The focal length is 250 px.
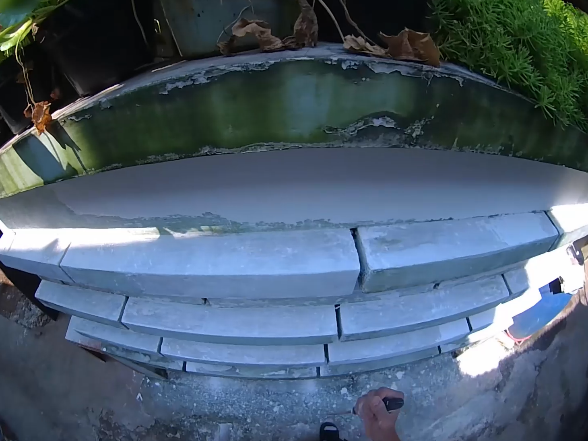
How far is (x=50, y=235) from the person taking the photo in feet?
1.338

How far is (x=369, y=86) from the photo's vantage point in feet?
0.540

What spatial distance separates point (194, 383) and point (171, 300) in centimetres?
107.5

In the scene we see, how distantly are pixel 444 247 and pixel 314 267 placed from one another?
0.752ft

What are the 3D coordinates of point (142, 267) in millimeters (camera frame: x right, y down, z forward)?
(-255, 83, 359)

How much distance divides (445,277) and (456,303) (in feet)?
0.928

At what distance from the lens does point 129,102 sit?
0.514 ft

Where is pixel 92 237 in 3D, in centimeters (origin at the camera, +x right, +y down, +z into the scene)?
(-43.5, 4.2, 40.4)

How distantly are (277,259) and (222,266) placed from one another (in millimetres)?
84

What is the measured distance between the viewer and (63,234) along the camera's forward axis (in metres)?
0.411

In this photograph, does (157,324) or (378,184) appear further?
(157,324)

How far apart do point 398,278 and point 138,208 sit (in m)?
0.460

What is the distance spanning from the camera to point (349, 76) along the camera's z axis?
0.521ft

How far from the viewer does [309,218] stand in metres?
0.398

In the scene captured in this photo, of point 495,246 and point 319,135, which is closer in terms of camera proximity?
point 319,135

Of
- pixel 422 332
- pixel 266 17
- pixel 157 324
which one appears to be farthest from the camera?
pixel 422 332

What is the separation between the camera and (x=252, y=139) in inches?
7.76

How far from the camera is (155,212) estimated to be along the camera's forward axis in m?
0.378

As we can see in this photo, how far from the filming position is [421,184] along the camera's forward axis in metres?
0.400

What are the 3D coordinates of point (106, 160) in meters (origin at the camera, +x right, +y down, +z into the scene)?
(-0.192, -0.062, 0.195)

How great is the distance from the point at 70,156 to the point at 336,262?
0.382 meters

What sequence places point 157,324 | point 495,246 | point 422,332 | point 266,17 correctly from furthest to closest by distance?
point 422,332
point 157,324
point 495,246
point 266,17
